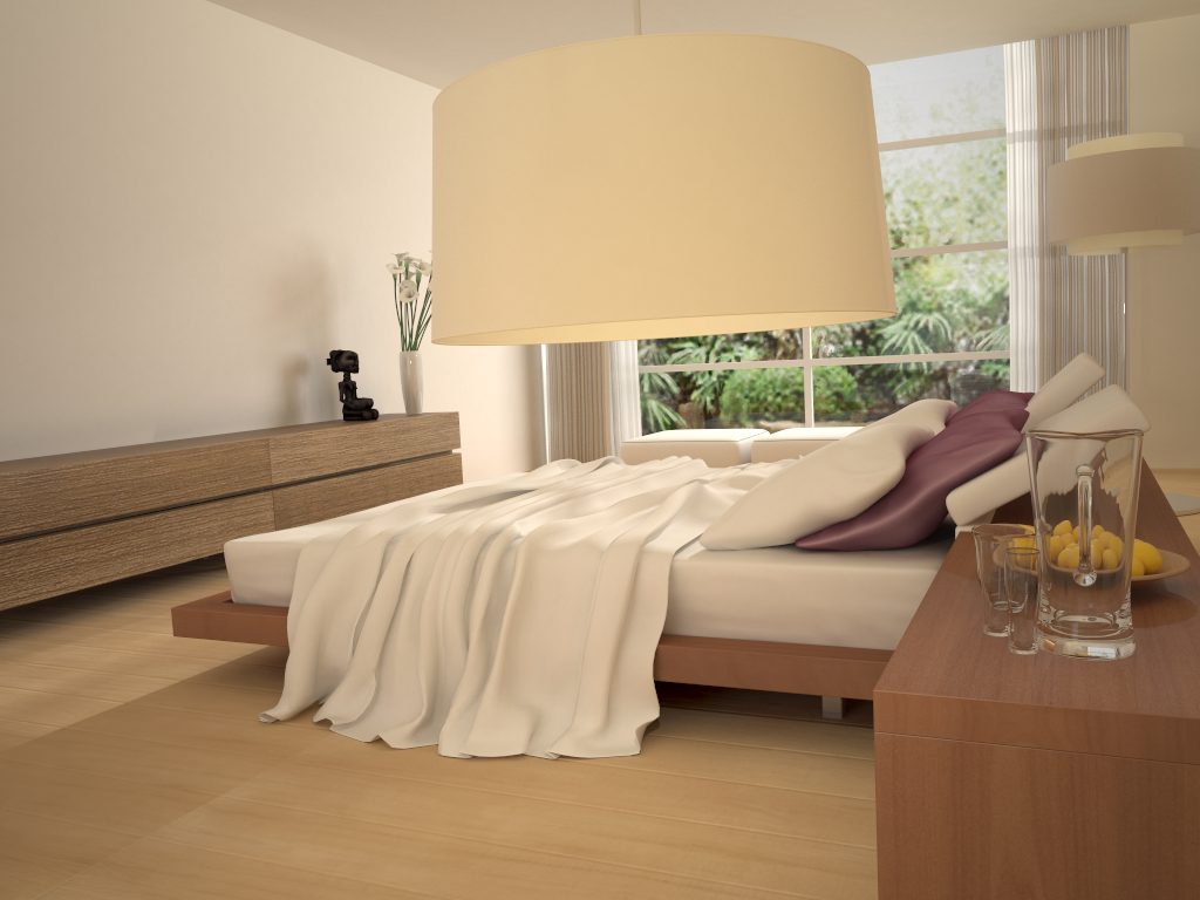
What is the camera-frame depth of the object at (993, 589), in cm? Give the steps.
Opposite edges: (991, 534), (990, 635)
Real size across the line of sight ≈ 16.0 cm
Size in the image = √((991 - 990)² + (635 - 534)²) = 101 px
Focal length ≈ 1040 px
Depth = focal length × real size / size in the image = 1040 × 16.0 / 101 = 164.8 cm
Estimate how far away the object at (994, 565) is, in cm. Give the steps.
Opposite edges: (1000, 523), (1000, 597)
Real size across the line of sight ≈ 12.6 cm
Size in the image = 597 - 523 = 74 px
Depth = focal length × real size / size in the image = 1040 × 12.6 / 74 = 177.1 cm
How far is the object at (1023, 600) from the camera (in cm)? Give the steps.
Opposite edges: (1021, 547), (1020, 654)
Real size across the line of sight ≈ 15.9 cm
Size in the image = √((1021 - 1020)² + (654 - 547)²) = 107 px
Depth = focal length × real size / size in the image = 1040 × 15.9 / 107 = 154.5 cm
